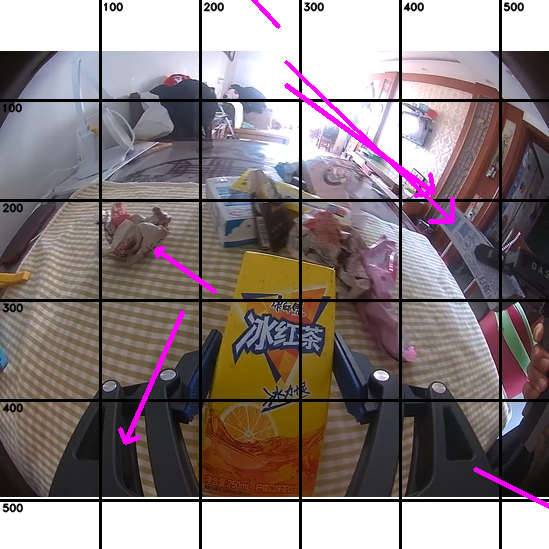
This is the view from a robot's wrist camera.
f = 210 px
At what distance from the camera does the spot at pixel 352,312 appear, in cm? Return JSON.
{"value_cm": 19.4}
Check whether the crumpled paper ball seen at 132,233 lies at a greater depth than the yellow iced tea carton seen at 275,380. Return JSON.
{"value": true}
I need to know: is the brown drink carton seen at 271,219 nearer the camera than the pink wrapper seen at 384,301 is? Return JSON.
{"value": false}
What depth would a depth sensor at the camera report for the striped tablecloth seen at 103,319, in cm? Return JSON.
{"value_cm": 13.6}
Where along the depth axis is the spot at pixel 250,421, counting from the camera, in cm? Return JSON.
{"value_cm": 7.6}
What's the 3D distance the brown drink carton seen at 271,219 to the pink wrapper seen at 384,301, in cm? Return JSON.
{"value_cm": 12.9}
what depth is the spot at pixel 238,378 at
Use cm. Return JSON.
{"value_cm": 8.5}
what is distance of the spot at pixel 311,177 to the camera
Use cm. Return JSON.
{"value_cm": 32.2}
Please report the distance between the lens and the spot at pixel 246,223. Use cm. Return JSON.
{"value_cm": 20.4}
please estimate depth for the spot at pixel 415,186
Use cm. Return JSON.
{"value_cm": 219.4}
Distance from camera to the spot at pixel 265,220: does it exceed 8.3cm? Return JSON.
{"value": true}
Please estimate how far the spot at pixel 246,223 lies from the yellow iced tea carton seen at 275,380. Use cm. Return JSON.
{"value_cm": 15.8}
